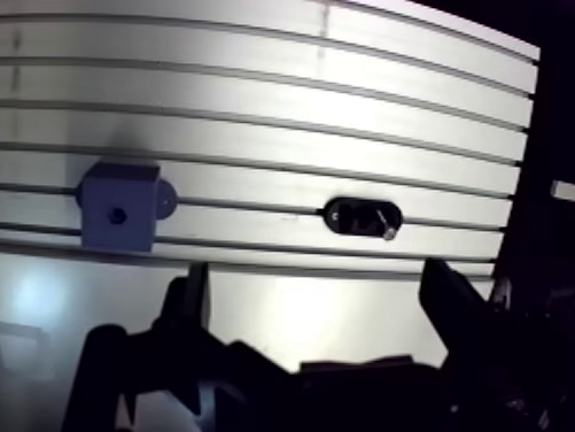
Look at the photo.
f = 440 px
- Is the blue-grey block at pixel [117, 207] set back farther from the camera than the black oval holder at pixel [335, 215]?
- no
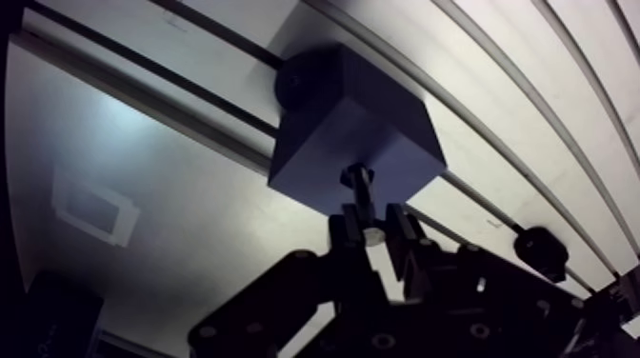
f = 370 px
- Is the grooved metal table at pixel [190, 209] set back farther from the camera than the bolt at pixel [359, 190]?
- yes
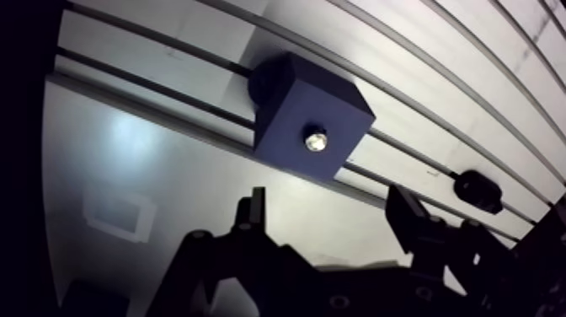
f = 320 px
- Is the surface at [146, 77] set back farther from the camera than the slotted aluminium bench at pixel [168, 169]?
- no
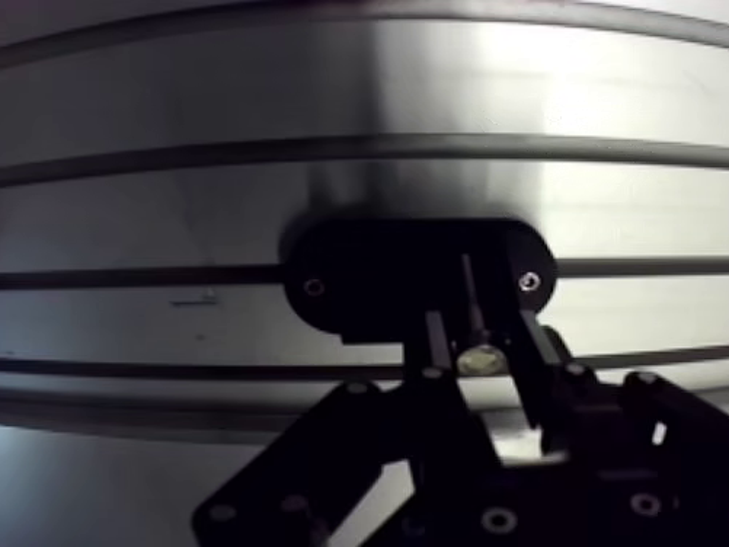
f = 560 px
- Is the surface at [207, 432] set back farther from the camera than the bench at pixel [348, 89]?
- yes
